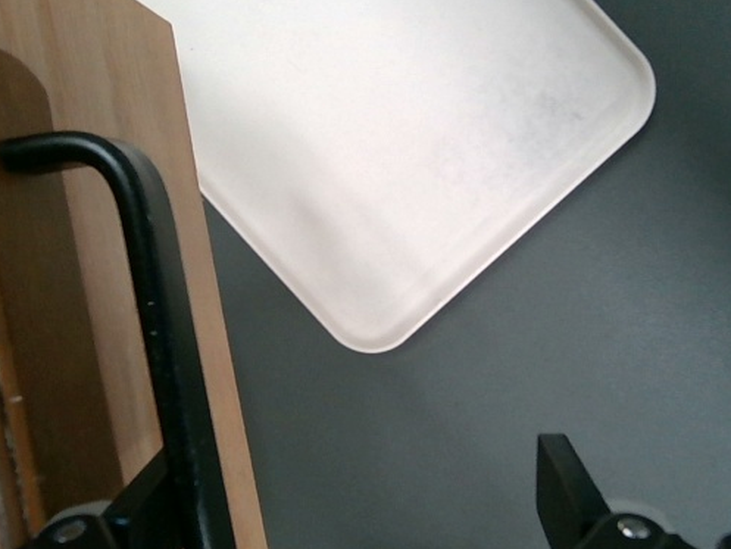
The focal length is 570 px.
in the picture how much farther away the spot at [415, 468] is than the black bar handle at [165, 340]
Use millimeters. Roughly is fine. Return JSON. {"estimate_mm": 287}
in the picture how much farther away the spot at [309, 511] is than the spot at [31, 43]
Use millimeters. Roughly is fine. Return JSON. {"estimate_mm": 272}
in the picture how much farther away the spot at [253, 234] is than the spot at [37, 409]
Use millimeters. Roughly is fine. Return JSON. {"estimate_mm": 266}
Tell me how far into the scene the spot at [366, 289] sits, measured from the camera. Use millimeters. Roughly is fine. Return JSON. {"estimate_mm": 395}
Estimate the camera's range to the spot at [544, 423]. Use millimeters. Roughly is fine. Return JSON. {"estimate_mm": 389}
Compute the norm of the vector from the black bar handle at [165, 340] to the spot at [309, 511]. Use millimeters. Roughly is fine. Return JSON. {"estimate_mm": 344}
